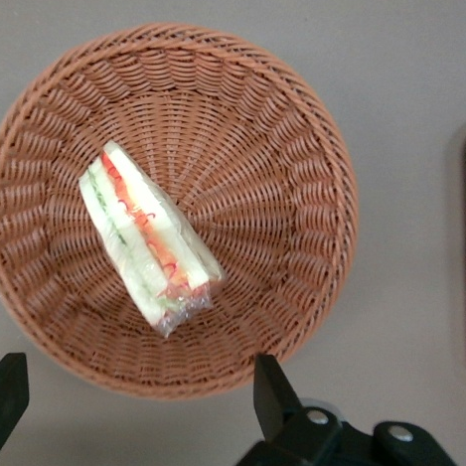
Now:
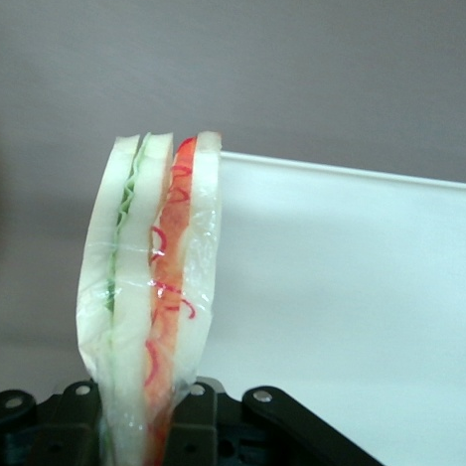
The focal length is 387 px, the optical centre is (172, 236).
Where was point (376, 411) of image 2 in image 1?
out of view
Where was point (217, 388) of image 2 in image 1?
on the gripper
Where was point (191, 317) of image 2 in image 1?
moved
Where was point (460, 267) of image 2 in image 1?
out of view
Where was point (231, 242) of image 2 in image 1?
out of view
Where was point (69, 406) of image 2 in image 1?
on the gripper
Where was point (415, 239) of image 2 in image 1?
out of view
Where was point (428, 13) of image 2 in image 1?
out of view
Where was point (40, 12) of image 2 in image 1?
[341, 46]
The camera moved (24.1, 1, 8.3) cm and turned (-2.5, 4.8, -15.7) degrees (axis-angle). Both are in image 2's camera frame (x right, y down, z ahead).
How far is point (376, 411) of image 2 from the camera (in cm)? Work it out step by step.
Match in image 1: out of view, so can't triangulate
Depth ≈ 31.5 cm
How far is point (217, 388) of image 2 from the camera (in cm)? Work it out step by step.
Match in image 1: it moves with the camera, so can't triangulate
Depth ≈ 12.6 cm
